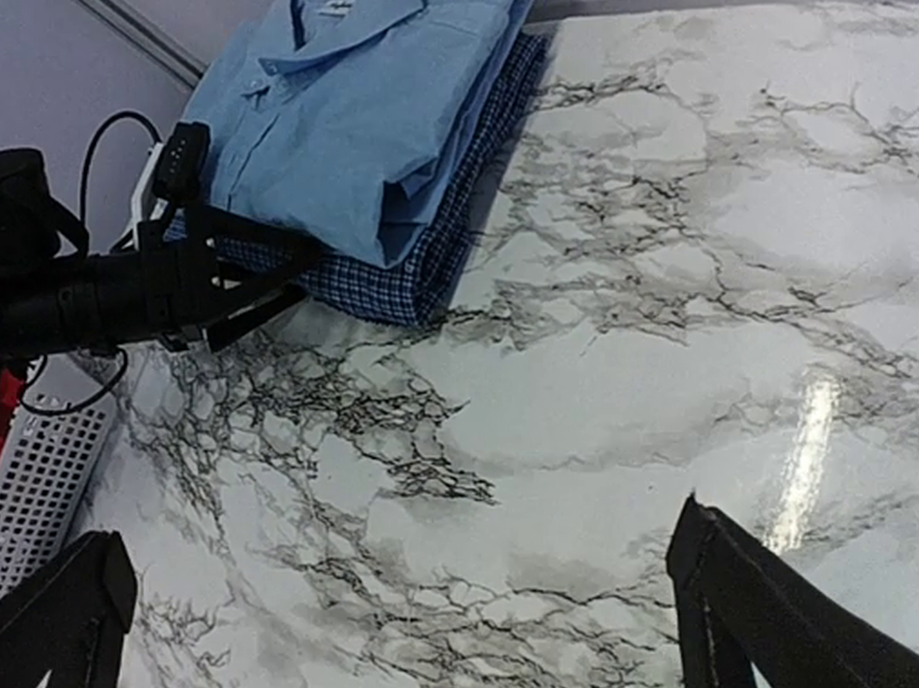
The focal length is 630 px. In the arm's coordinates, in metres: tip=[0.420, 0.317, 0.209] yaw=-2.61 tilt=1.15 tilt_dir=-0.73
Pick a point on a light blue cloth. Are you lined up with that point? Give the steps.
Light blue cloth: at (338, 106)
Spot straight below the gripper: (645, 588)
Error right in the image ≈ -0.107 m
Error up in the image ≈ 0.278 m
Image right, in the arm's axes = (cos(yaw), sin(yaw)) = (cos(-2.61), sin(-2.61)) = (-0.862, -0.507)
Image up, in the arm's axes = (-sin(yaw), cos(yaw)) = (0.507, -0.862)
Move = error right × image right + error up × image up = -0.107 × (-0.862, -0.507) + 0.278 × (0.507, -0.862) = (0.233, -0.185) m
Target = tip + move = (0.420, 0.317) + (0.233, -0.185) = (0.653, 0.132) m
Distance to move = √(0.233² + (-0.185)²) = 0.298 m
Lined up (within 0.02 m)? 0.298 ≥ 0.02, so no
